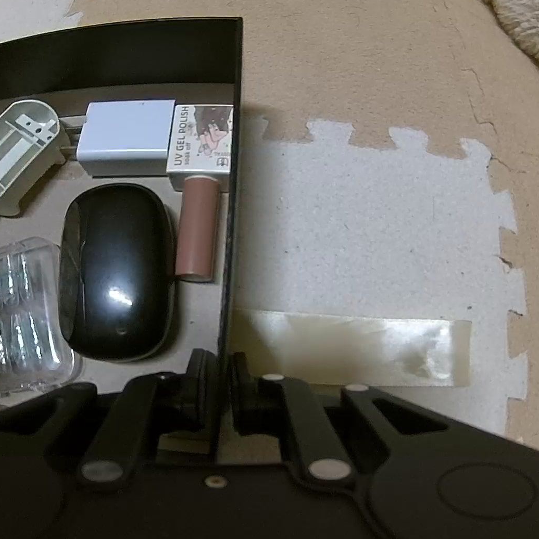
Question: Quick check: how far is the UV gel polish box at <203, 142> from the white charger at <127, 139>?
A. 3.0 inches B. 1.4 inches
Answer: B

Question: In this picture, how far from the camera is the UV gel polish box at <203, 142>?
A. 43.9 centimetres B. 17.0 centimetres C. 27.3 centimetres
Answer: B

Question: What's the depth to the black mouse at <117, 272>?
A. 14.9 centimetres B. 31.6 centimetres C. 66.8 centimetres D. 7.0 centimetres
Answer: A

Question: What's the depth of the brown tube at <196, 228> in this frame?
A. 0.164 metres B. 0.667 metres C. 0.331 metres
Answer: A

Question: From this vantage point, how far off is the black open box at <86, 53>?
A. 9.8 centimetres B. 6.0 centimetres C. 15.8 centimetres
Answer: C

